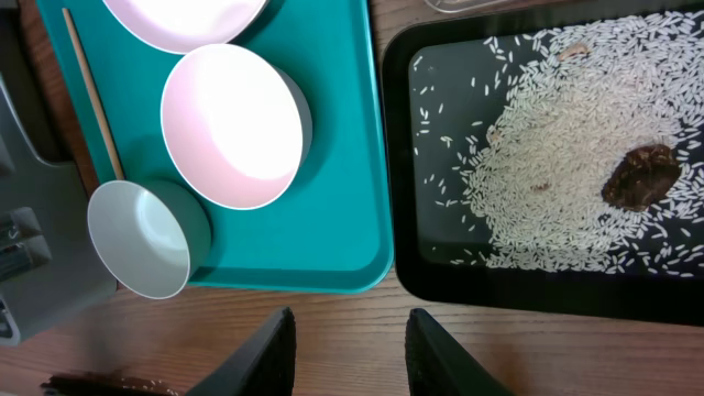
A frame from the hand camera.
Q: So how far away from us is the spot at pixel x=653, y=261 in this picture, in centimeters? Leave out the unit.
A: 24.1
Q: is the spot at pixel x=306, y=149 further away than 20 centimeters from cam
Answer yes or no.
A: yes
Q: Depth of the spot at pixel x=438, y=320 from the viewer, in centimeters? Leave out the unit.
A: 31.3
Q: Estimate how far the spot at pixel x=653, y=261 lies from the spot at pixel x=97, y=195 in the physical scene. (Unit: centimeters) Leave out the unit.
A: 44.9
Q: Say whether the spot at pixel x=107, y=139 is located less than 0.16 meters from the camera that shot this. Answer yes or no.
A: no
